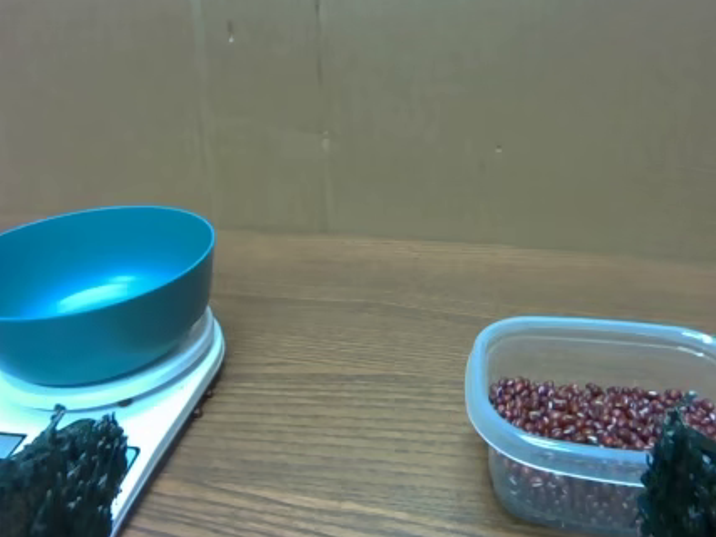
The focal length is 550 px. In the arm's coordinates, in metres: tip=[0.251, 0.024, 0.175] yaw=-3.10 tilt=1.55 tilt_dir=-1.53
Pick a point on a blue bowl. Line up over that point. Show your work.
Blue bowl: at (72, 296)
Going straight down, the gripper lands: below the picture
Offset right in the picture ≈ -0.245 m
Offset up in the picture ≈ 0.291 m
Picture right, in the arm's axes = (cos(yaw), sin(yaw)) = (cos(-3.10), sin(-3.10)) = (-0.999, -0.042)
Picture up, in the arm's axes = (-sin(yaw), cos(yaw)) = (0.042, -0.999)
Move = offset right × picture right + offset up × picture up = -0.245 × (-0.999, -0.042) + 0.291 × (0.042, -0.999) = (0.257, -0.280) m
Goal = tip + move = (0.251, 0.024) + (0.257, -0.280) = (0.508, -0.256) m
Length of the move = √(0.257² + (-0.280)²) = 0.380 m
Lined up already (within 0.02 m)? 0.380 ≥ 0.02, so no
